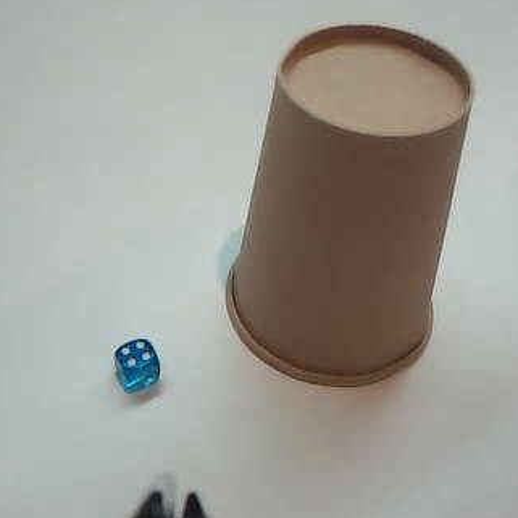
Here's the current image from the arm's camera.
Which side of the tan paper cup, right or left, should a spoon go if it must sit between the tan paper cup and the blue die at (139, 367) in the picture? left
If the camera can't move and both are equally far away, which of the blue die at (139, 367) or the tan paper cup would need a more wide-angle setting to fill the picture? the tan paper cup
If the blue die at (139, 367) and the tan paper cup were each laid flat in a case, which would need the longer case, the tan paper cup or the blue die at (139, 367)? the tan paper cup
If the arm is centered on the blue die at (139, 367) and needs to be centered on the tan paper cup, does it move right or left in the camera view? right
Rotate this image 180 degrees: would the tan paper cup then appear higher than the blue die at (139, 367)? no
